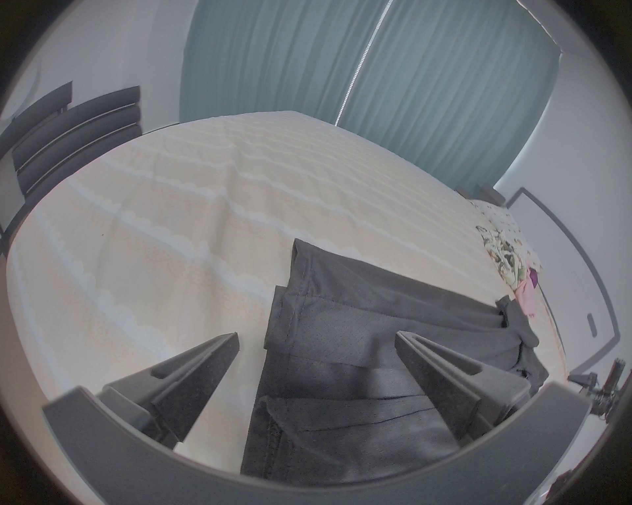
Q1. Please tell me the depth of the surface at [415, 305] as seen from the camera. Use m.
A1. 0.155 meters

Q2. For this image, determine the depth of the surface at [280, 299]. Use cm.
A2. 12.1 centimeters

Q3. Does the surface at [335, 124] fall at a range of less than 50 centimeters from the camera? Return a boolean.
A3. False

